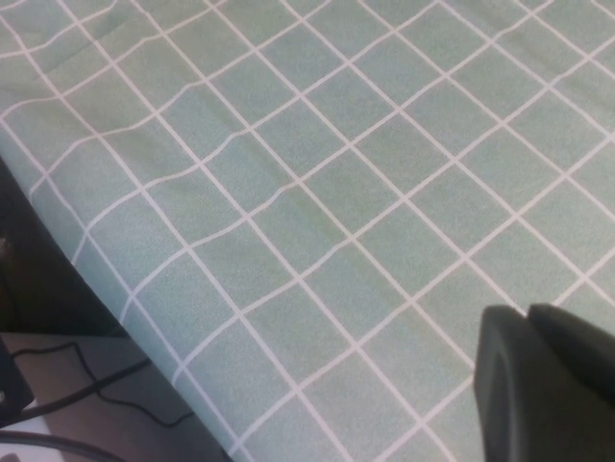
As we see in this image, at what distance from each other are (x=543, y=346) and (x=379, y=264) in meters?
0.149

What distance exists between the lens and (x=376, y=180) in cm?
25.8

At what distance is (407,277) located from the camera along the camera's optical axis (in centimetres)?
24.0

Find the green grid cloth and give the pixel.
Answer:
(336, 192)

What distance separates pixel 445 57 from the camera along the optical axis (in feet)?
0.934

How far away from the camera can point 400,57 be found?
0.285 meters

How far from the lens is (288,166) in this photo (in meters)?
0.260

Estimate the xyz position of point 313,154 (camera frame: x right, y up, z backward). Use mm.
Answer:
(6, 38, -263)

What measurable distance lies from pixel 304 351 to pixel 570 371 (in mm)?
147

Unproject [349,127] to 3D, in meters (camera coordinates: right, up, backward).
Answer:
(0.023, 0.051, -0.269)

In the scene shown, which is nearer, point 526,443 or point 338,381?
point 526,443

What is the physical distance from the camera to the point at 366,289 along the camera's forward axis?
0.237m

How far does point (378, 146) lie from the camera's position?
265 millimetres

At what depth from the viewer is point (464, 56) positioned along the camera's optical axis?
0.285 m

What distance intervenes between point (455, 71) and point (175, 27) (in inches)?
5.49

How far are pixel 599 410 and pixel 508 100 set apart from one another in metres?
0.230

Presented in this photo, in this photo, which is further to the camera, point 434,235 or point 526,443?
point 434,235
